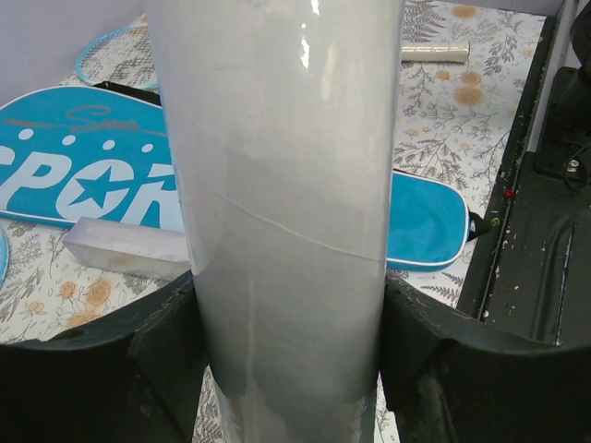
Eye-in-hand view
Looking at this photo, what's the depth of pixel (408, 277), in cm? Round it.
37 cm.

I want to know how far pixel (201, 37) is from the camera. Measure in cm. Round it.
7 cm.

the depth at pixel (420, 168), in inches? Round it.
17 in.

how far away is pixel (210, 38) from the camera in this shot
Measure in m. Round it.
0.07 m.

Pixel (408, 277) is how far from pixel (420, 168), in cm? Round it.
15 cm.

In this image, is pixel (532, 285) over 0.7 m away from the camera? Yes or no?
No.

